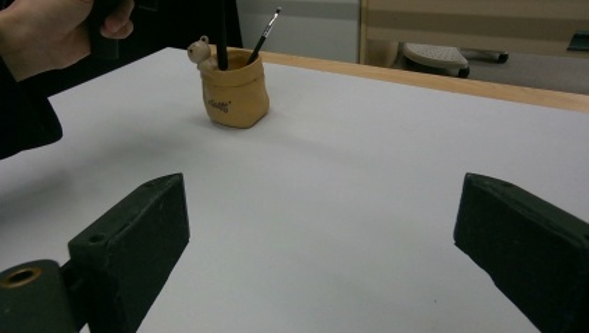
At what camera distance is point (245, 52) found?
1.252 feet

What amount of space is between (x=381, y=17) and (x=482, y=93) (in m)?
1.162

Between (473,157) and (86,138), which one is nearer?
(473,157)

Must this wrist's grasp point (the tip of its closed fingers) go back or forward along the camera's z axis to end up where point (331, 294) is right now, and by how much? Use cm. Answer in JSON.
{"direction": "forward", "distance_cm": 9.3}

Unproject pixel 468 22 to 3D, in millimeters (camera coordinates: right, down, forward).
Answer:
(730, -598, 1248)

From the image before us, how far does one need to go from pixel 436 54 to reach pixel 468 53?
35.1 cm

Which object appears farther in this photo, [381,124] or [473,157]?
[381,124]

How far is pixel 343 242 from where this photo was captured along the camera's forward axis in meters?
0.237

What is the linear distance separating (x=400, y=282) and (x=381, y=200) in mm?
78

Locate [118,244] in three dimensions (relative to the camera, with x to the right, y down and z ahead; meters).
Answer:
(-0.036, 0.016, 0.061)

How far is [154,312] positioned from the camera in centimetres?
20.6

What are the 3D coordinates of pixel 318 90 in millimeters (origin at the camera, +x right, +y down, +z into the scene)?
(37, -112, 448)

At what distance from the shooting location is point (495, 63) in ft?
6.199

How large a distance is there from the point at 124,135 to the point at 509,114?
482 millimetres

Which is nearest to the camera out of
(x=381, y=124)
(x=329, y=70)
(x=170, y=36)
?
(x=381, y=124)

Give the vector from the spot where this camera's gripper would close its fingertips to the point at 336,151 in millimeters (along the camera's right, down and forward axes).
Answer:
(38, -22, 216)

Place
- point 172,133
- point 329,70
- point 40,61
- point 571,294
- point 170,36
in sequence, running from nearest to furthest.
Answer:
point 571,294, point 40,61, point 172,133, point 329,70, point 170,36

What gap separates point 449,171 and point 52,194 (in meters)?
0.407

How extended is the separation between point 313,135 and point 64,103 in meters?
0.436

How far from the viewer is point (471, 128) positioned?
13.27 inches

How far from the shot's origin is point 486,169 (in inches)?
11.21

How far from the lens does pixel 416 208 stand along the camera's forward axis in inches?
10.10

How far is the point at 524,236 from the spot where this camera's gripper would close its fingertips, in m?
0.063

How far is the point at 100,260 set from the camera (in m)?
0.058

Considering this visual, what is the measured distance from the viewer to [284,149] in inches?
13.42

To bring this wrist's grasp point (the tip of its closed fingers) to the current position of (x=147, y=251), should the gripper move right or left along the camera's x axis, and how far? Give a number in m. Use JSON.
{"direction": "left", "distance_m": 0.043}

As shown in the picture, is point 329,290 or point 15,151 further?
point 15,151
